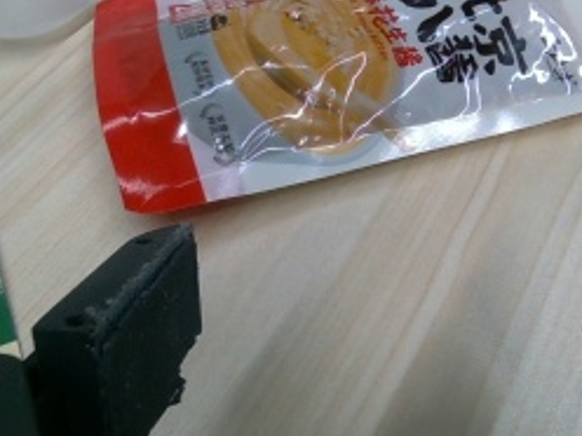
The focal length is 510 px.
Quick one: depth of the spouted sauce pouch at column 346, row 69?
14.6 centimetres.

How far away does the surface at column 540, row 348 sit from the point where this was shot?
12.3 centimetres.

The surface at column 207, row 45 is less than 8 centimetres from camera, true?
No.

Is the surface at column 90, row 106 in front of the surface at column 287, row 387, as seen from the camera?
No.

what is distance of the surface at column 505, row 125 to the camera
15.0 centimetres.

